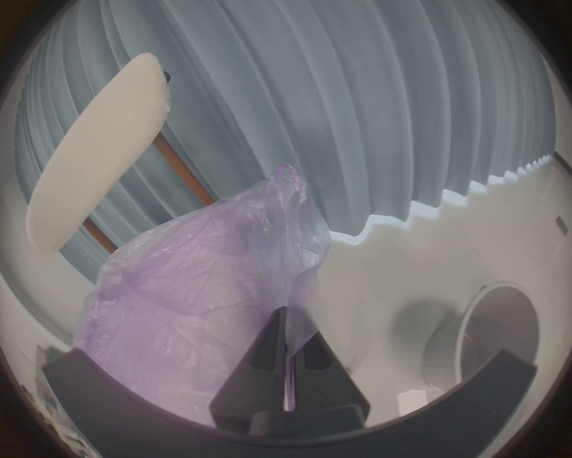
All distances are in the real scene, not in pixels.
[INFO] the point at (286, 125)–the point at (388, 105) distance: 28 centimetres
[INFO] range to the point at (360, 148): 40 centimetres
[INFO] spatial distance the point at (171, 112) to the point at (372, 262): 76 centimetres
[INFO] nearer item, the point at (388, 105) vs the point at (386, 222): the point at (388, 105)
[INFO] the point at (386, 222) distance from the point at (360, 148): 33 centimetres
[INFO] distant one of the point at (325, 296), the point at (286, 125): the point at (325, 296)
